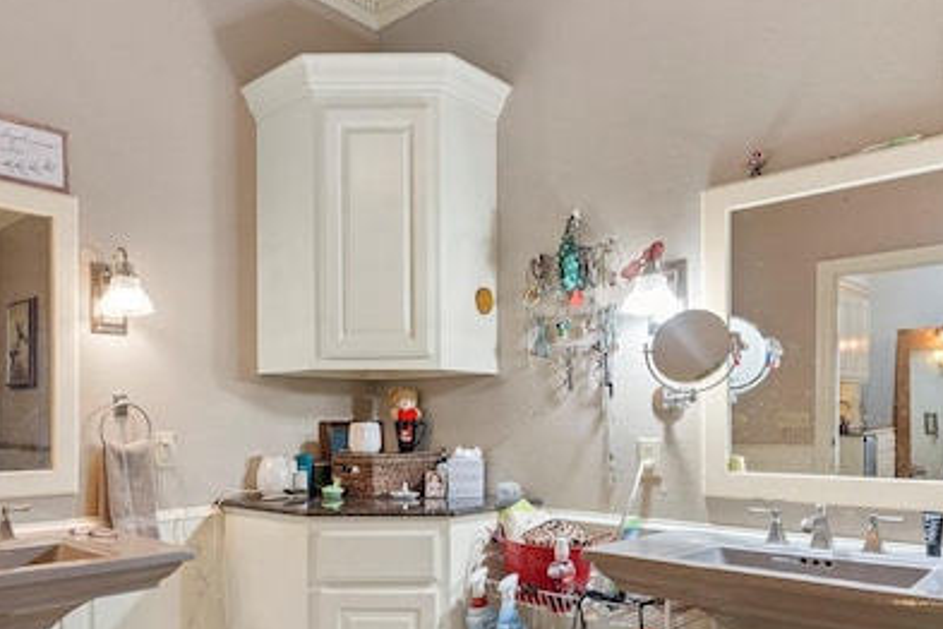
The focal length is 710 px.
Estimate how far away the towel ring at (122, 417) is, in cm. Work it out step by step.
Endpoints: (96, 427), (154, 427)
True size ≈ 18.6 cm
Apparent size = 154 - 96 = 58 px
Distance from the camera = focal length · true size / apparent size = 710 · 18.6 / 58 = 227.7 cm
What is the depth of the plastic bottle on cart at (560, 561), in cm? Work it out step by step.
Endpoints: (561, 535), (561, 592)
True size ≈ 17.1 cm
Apparent size = 592 - 535 = 57 px
Distance from the camera = focal length · true size / apparent size = 710 · 17.1 / 57 = 213.0 cm
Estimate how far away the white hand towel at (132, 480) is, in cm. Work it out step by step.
Endpoints: (127, 406), (137, 534)
True size ≈ 40.6 cm
Apparent size = √((137 - 127)² + (534 - 406)²) = 128 px
Distance from the camera = focal length · true size / apparent size = 710 · 40.6 / 128 = 225.2 cm
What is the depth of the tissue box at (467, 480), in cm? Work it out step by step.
Endpoints: (463, 447), (463, 507)
True size ≈ 21.4 cm
Apparent size = 507 - 447 = 60 px
Distance from the camera = focal length · true size / apparent size = 710 · 21.4 / 60 = 253.2 cm
